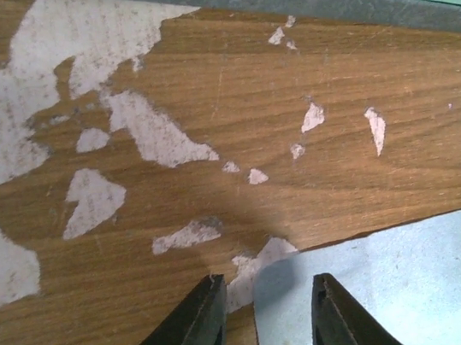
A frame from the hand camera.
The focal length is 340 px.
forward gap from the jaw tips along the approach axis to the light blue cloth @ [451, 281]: 0.03m
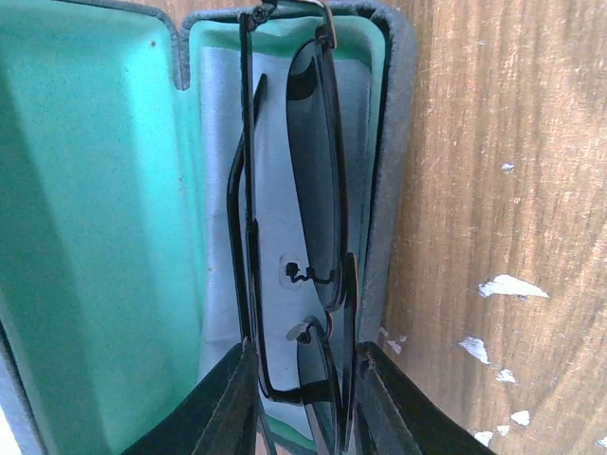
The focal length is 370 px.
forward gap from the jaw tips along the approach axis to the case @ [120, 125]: 0.03m
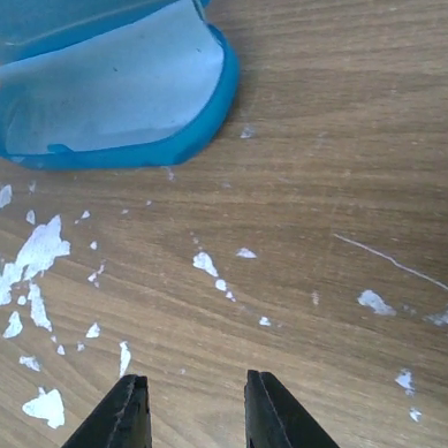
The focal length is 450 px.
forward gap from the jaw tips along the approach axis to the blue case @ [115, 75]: 0.16m
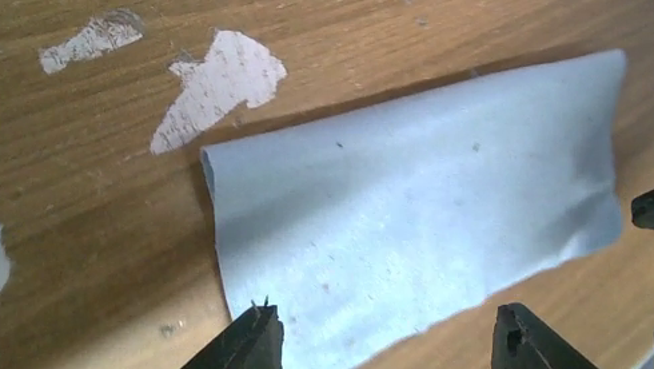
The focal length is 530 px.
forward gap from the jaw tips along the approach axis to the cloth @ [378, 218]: 0.05m
